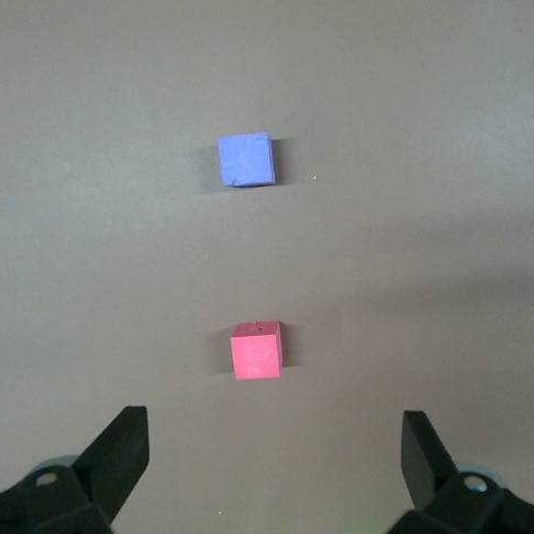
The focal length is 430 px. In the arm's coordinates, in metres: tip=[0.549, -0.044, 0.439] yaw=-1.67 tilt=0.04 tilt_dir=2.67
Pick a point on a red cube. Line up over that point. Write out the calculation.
Red cube: pixel (256, 352)
Spot straight below the gripper: (300, 275)
Offset right in the picture ≈ -0.057 m
Offset up in the picture ≈ -0.092 m
Picture right, in the arm's axes = (cos(yaw), sin(yaw)) = (cos(-1.67), sin(-1.67)) = (-0.099, -0.995)
Picture up, in the arm's axes = (-sin(yaw), cos(yaw)) = (0.995, -0.099)
Move = offset right × picture right + offset up × picture up = -0.057 × (-0.099, -0.995) + (-0.092) × (0.995, -0.099) = (-0.086, 0.066) m
Target = tip + move = (0.549, -0.044) + (-0.086, 0.066) = (0.463, 0.022) m
Length of the move = √((-0.086)² + 0.066²) = 0.108 m
Lined up already (within 0.02 m)? 0.108 ≥ 0.02, so no
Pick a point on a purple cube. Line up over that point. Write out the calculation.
Purple cube: pixel (246, 161)
Spot straight below the gripper: (300, 275)
Offset right in the picture ≈ -0.061 m
Offset up in the picture ≈ 0.150 m
Picture right, in the arm's axes = (cos(yaw), sin(yaw)) = (cos(-1.67), sin(-1.67)) = (-0.099, -0.995)
Picture up, in the arm's axes = (-sin(yaw), cos(yaw)) = (0.995, -0.099)
Move = offset right × picture right + offset up × picture up = -0.061 × (-0.099, -0.995) + 0.150 × (0.995, -0.099) = (0.155, 0.046) m
Target = tip + move = (0.549, -0.044) + (0.155, 0.046) = (0.704, 0.002) m
Length of the move = √(0.155² + 0.046²) = 0.162 m
Lined up already (within 0.02 m)? 0.162 ≥ 0.02, so no
